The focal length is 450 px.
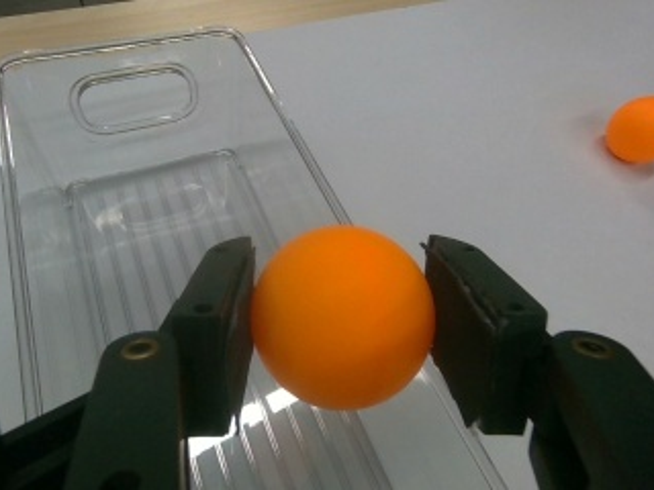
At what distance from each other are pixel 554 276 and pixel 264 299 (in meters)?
0.204

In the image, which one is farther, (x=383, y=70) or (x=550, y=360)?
(x=383, y=70)

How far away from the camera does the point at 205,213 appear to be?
22.6cm

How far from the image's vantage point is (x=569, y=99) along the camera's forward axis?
0.328 metres

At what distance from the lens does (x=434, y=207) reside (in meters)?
0.253

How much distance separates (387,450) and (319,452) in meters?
0.027

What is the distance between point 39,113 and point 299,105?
0.149 meters

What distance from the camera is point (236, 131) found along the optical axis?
0.856 feet

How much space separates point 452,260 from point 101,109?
0.800 feet

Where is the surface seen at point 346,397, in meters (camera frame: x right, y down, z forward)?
(0.003, 0.029, 0.084)

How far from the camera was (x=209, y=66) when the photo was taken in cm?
20.6

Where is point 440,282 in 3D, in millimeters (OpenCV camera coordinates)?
(22, 7, 88)

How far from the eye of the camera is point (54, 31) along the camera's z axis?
320mm

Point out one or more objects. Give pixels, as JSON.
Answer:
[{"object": "clear tray", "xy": [25, 254]}, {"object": "held orange ball", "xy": [340, 315]}]

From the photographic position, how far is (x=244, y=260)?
9.2cm

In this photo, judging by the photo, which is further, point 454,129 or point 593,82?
point 593,82

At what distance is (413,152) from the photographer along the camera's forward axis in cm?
27.6

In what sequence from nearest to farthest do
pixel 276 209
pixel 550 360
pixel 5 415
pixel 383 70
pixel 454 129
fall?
pixel 550 360, pixel 5 415, pixel 276 209, pixel 454 129, pixel 383 70
